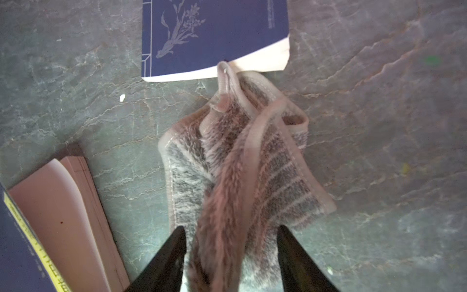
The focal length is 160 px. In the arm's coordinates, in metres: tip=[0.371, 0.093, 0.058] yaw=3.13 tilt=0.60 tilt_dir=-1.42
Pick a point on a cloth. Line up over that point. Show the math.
Cloth: at (210, 161)
Where the gripper would land: (231, 237)
Gap right in the picture ~ -0.017 m
Gap up in the picture ~ 0.041 m
Picture right, in the arm's axes = (cos(yaw), sin(yaw)) = (cos(3.13), sin(3.13)) = (-1.000, 0.012)
Picture up, in the arm's axes = (-sin(yaw), cos(yaw)) = (-0.012, -1.000)
Move = gap right * picture right + gap up * picture up = -0.017 * (-1.000, 0.012) + 0.041 * (-0.012, -1.000) = (0.017, -0.041) m
Target = tip + move = (0.371, 0.093) + (0.017, -0.041) = (0.388, 0.052) m
Length of the move = sqrt(0.017**2 + (-0.041)**2) = 0.044 m
Lined up before the move (within 0.02 m)? 0.044 >= 0.02, so no
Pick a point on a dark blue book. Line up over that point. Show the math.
Dark blue book: at (197, 33)
Where the gripper would land: (231, 237)
Gap right in the picture ~ -0.036 m
Gap up in the picture ~ 0.147 m
Picture right, in the arm's axes = (cos(yaw), sin(yaw)) = (cos(3.13), sin(3.13)) = (-1.000, 0.012)
Picture up, in the arm's axes = (-sin(yaw), cos(yaw)) = (-0.012, -1.000)
Move = gap right * picture right + gap up * picture up = -0.036 * (-1.000, 0.012) + 0.147 * (-0.012, -1.000) = (0.034, -0.147) m
Target = tip + move = (0.371, 0.093) + (0.034, -0.147) = (0.405, -0.054) m
Length of the move = sqrt(0.034**2 + (-0.147)**2) = 0.151 m
Lined up before the move (within 0.02 m)? 0.151 >= 0.02, so no
